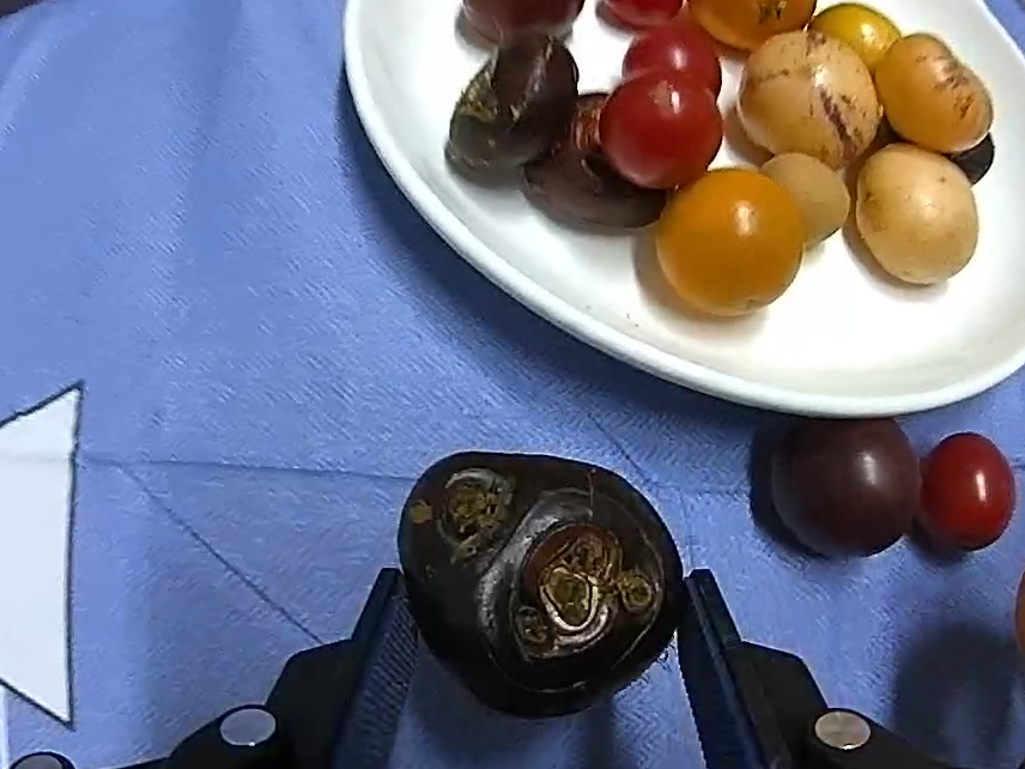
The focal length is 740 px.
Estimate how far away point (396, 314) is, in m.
0.194
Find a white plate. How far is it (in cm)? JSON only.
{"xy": [854, 340], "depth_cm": 20.2}
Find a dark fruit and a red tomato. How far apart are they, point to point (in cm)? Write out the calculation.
Dark fruit: at (541, 568), depth ≈ 10.8 cm
Red tomato: at (661, 129), depth ≈ 16.1 cm
Gap across the image ≈ 9.2 cm
Depth gap = 16.1 − 10.8 = 5.3 cm
Straight-line distance = √(gap across the image² + depth gap²) = √(9.2² + 5.3²) = 10.6 cm
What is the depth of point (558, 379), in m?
0.194
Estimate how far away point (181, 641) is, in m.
0.159
